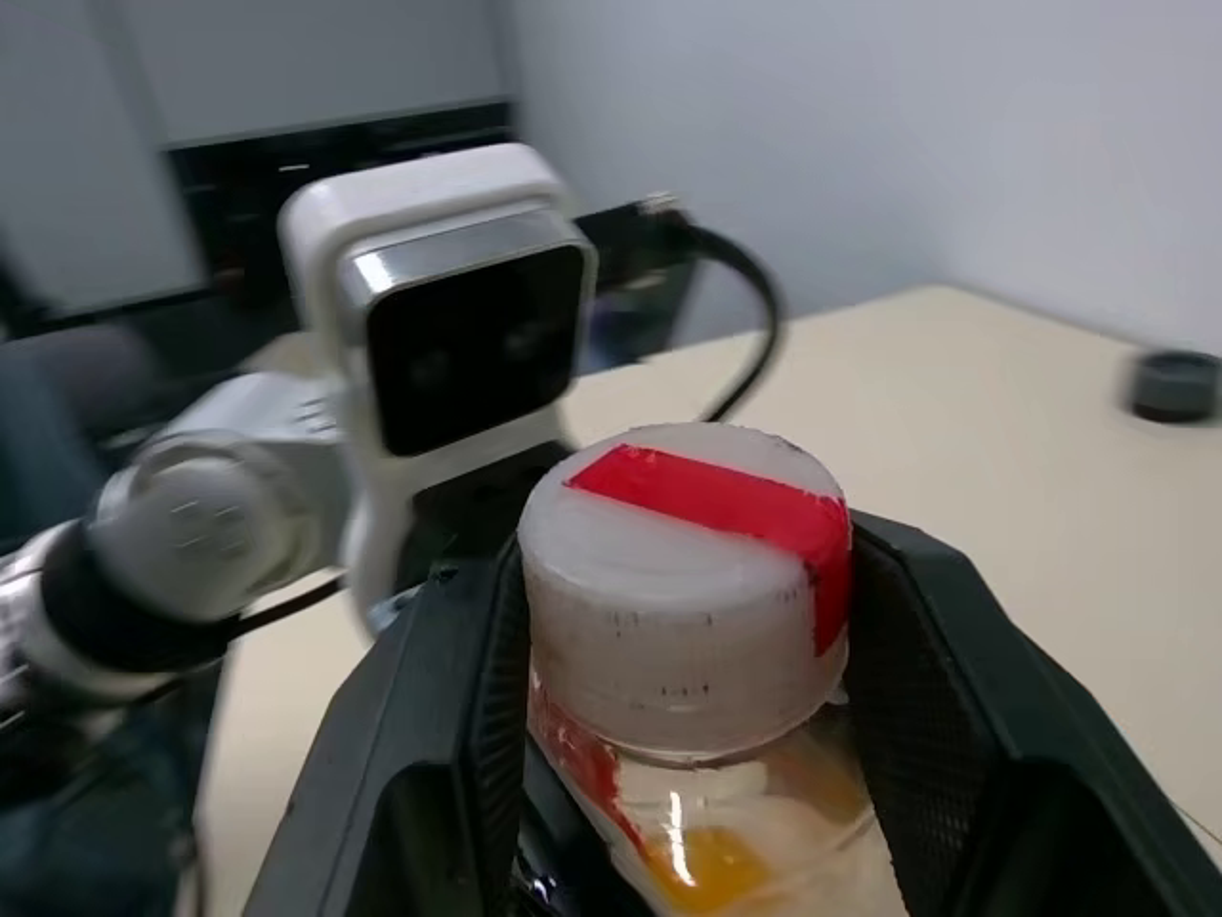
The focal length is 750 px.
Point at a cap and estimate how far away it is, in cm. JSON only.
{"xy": [684, 545], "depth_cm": 8.1}
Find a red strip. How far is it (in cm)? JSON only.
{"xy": [804, 524], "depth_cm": 8.1}
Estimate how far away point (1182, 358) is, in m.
0.528
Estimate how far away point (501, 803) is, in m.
0.067
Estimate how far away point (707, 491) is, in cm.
8.7
